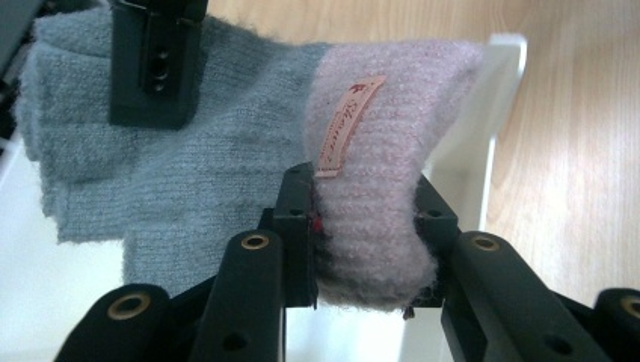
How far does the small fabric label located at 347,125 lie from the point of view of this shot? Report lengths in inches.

4 inches

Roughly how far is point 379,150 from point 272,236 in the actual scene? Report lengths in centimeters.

4 centimeters

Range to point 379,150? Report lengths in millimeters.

85 millimeters

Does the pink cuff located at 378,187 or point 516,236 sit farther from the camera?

Point 516,236

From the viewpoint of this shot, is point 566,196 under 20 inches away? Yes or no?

Yes

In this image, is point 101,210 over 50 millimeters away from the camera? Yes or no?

Yes

